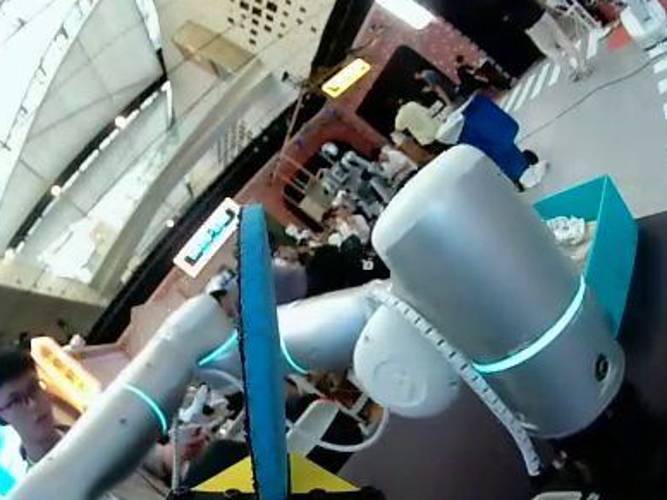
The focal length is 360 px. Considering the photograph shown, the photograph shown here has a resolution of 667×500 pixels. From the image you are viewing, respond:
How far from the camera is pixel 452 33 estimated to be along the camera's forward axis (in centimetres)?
583.0

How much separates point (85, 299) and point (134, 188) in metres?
2.550

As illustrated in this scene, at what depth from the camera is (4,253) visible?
158.53 inches

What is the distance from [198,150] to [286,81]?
2.333m

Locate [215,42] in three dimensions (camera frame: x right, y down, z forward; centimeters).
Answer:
(-197.5, -404.4, 578.3)

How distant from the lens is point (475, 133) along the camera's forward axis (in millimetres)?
2907

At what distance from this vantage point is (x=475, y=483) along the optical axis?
478mm

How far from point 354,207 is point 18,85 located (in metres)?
4.942

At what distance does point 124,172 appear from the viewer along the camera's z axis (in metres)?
5.925

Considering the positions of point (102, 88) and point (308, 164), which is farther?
point (308, 164)

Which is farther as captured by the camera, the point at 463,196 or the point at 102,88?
the point at 102,88

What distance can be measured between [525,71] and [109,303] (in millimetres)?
9776

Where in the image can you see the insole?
(263, 399)

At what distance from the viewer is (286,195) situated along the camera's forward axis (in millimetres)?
7898

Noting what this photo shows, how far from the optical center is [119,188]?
5.964 meters

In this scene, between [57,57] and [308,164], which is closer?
[57,57]

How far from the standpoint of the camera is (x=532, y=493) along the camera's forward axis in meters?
0.374

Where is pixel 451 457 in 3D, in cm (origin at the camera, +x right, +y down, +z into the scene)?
(23.8, 37.4, 57.5)
